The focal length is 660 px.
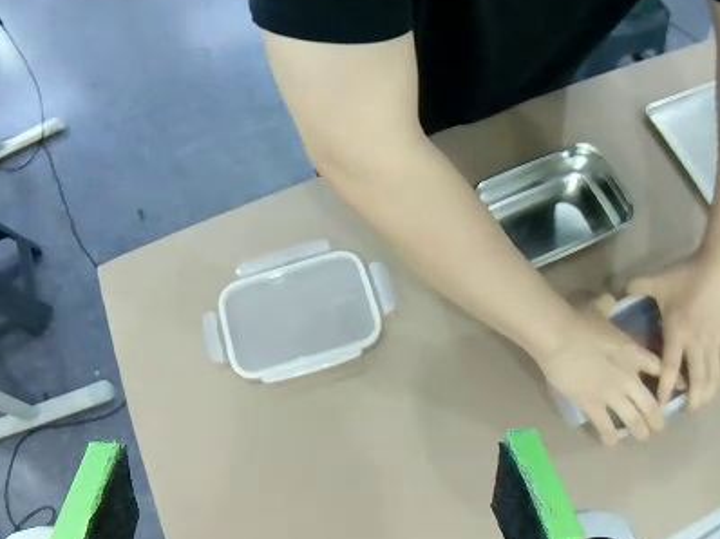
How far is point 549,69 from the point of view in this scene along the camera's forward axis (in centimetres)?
79.8

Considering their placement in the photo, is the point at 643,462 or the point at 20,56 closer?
the point at 643,462

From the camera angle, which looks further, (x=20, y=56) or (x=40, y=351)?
(x=20, y=56)

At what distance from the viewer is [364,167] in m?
0.573

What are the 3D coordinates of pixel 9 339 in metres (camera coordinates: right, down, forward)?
(-1.052, 0.211, 1.775)

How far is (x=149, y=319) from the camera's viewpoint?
808 mm

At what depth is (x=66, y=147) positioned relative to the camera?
205.5cm

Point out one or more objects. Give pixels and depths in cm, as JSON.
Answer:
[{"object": "clip lid", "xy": [295, 315], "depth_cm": 79.2}, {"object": "open steel container", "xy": [554, 205], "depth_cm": 83.3}]

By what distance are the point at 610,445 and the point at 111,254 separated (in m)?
1.578

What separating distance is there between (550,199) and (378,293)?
0.858 ft

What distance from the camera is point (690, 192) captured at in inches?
32.49

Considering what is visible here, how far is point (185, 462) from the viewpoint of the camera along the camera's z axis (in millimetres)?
729

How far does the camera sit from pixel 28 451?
1.640 m

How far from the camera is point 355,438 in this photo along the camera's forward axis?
727 millimetres

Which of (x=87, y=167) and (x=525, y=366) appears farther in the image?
(x=87, y=167)

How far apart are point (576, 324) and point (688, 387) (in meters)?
0.176

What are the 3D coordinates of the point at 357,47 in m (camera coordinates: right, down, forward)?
(-0.001, -0.180, 0.512)

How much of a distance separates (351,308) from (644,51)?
1.334 meters
